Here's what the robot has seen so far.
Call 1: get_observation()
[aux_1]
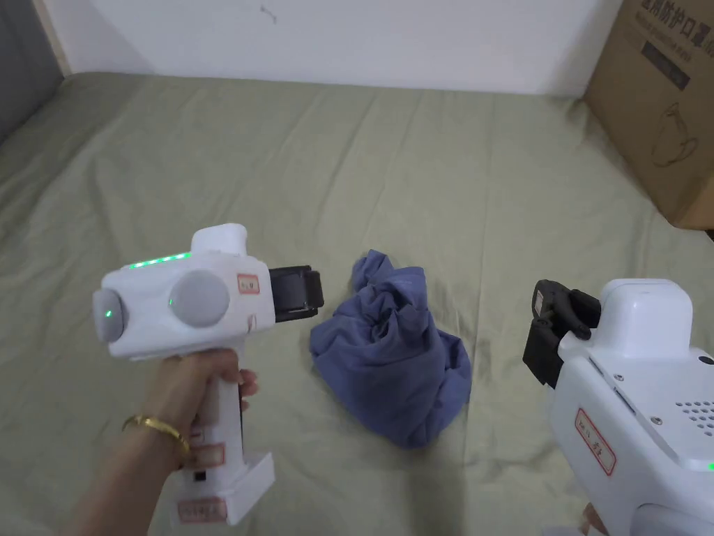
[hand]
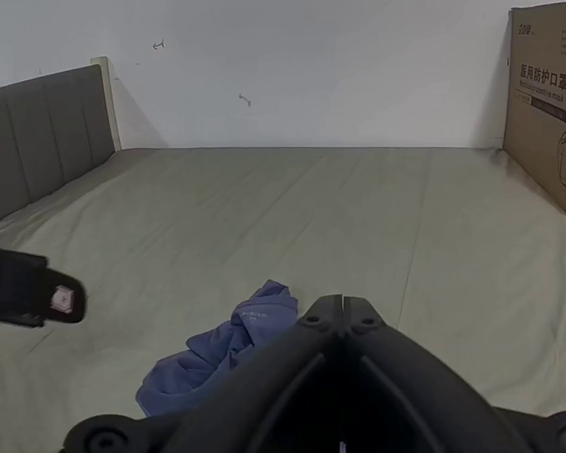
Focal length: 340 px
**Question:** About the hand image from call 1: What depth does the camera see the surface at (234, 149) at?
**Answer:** 1.183m

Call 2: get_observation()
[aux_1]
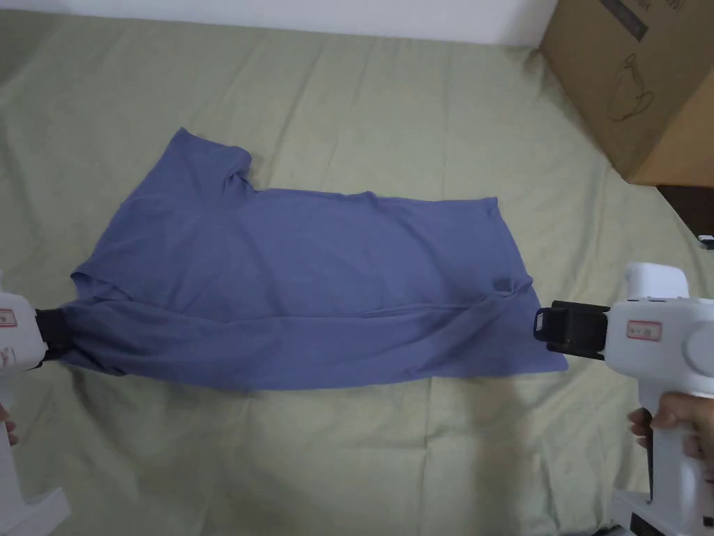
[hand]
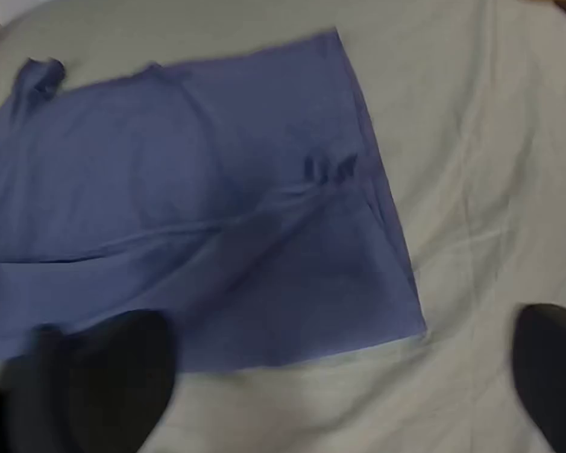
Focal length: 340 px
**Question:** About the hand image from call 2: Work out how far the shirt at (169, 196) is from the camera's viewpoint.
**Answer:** 0.303m

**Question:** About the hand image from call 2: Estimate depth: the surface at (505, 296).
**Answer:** 0.206m

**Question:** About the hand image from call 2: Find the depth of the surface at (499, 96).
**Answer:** 0.279m

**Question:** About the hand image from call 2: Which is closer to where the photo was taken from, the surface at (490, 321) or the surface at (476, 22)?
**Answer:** the surface at (490, 321)

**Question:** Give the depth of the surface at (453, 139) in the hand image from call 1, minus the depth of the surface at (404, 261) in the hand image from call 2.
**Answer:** 0.822m

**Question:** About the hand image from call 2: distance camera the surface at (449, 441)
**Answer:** 0.177m

